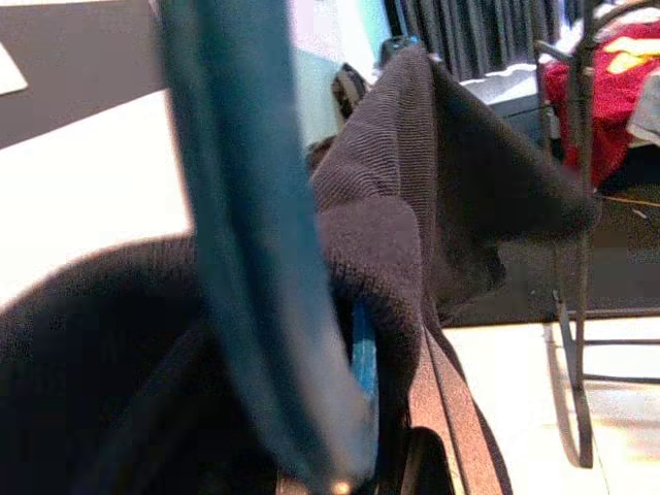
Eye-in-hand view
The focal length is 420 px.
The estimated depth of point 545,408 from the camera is 1014 mm.
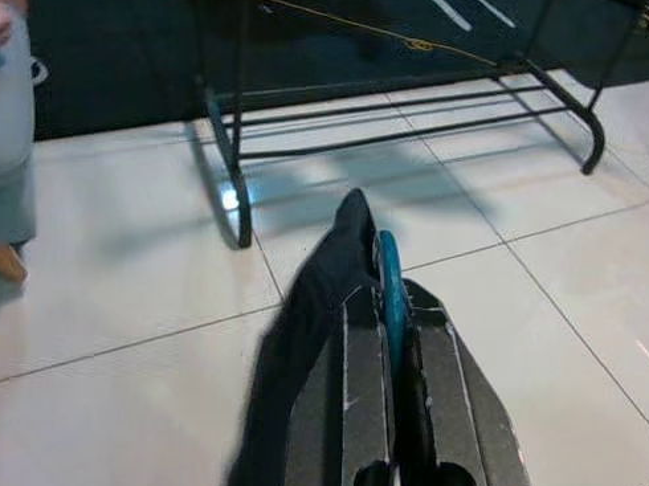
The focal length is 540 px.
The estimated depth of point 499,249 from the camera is 1215 mm.
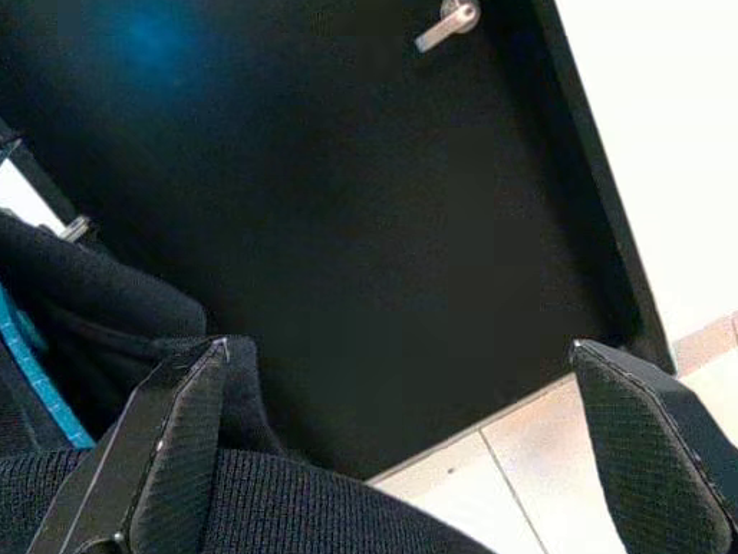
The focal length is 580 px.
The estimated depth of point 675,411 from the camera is 81 mm.
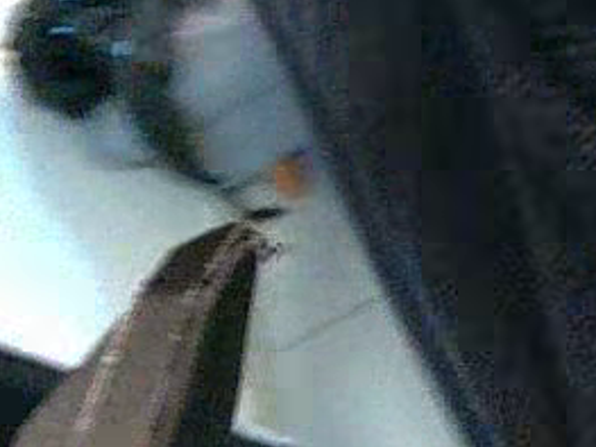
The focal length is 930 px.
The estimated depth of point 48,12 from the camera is 1022 mm.
